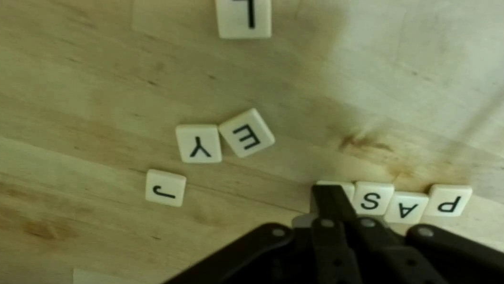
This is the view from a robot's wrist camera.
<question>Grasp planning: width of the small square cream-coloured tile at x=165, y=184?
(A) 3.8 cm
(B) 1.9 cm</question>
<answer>(B) 1.9 cm</answer>
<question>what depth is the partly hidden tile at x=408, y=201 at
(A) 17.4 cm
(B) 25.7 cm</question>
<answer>(A) 17.4 cm</answer>
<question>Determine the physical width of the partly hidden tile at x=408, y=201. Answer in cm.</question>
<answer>1.8 cm</answer>
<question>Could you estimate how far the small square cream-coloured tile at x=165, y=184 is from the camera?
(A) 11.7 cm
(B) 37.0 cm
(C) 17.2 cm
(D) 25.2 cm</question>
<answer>(C) 17.2 cm</answer>
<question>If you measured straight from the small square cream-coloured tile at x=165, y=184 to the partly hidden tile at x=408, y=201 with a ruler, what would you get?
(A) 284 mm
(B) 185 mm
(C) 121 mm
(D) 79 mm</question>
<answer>(C) 121 mm</answer>
